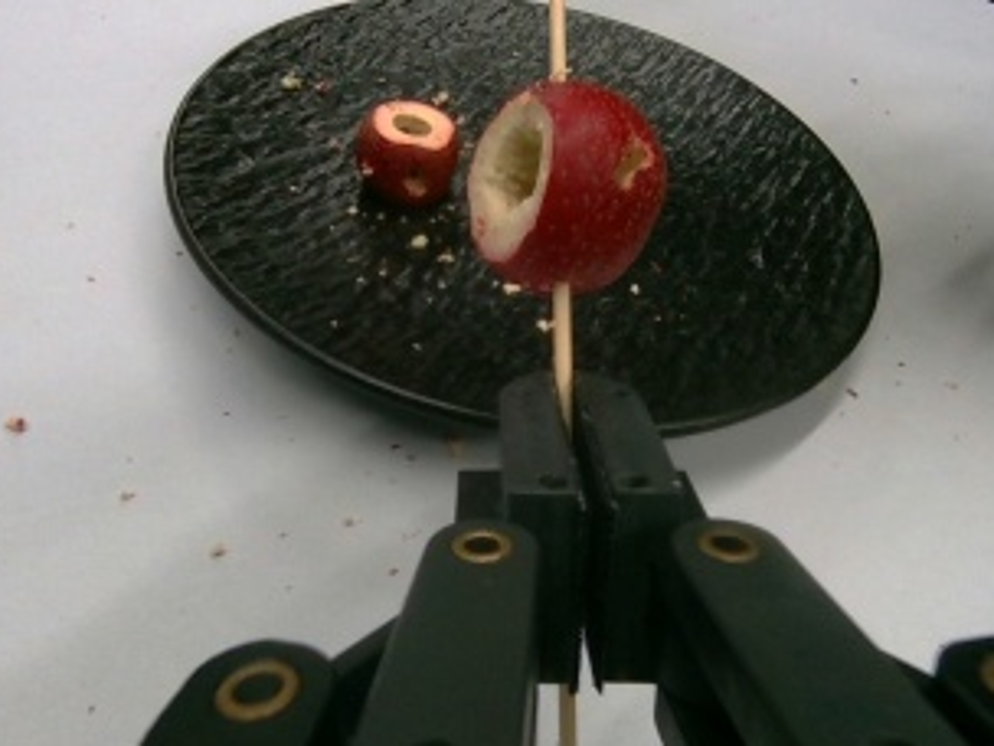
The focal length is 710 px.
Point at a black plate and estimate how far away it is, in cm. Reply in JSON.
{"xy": [734, 319], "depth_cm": 19.2}
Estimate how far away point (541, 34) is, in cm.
27.3
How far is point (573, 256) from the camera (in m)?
0.09
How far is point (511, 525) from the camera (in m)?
0.07
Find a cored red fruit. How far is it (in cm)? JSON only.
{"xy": [570, 171], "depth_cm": 8.2}
